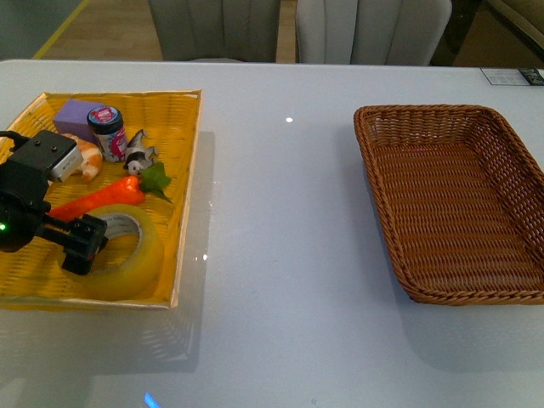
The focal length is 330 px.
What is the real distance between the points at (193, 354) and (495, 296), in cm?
33.8
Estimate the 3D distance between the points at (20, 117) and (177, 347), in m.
0.457
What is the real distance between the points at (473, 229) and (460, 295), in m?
0.165
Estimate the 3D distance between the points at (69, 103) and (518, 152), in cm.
73.2
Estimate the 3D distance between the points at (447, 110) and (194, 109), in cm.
43.5
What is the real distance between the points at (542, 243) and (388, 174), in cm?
22.2
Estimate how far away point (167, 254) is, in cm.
41.9
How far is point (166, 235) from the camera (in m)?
0.445
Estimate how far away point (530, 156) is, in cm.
49.2
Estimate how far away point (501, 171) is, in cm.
52.7
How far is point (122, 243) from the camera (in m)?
0.439
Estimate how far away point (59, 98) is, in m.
0.598
